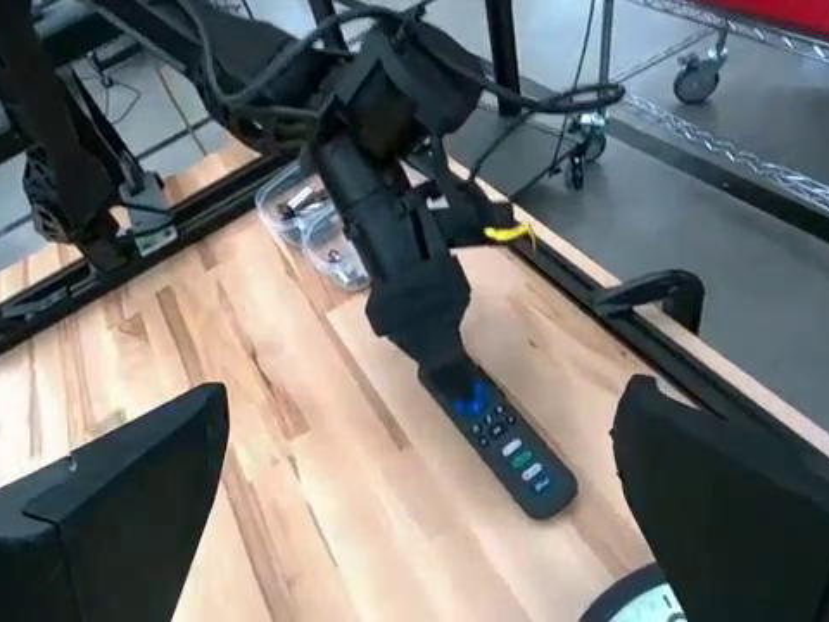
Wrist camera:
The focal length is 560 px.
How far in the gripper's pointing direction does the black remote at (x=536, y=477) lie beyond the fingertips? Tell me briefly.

Around 22.0cm to go.

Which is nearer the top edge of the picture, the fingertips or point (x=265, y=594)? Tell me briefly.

The fingertips are nearer the top of the picture than point (x=265, y=594).

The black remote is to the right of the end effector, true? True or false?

true

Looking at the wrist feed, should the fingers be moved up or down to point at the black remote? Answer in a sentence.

Shift down, then it points at the black remote.

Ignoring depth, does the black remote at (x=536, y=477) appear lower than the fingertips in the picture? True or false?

True.

